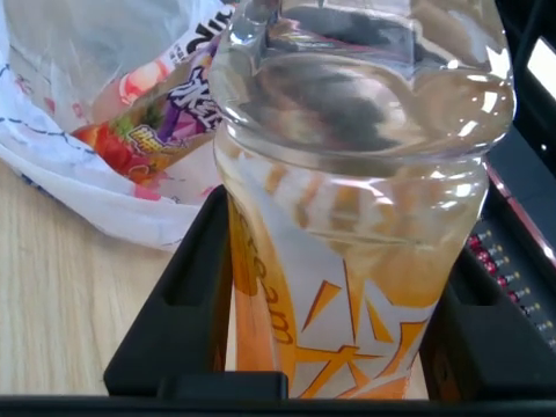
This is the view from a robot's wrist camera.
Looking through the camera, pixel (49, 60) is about 32.9 centimetres away.
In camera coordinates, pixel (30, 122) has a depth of 22.1 centimetres.
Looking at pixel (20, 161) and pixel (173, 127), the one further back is pixel (173, 127).
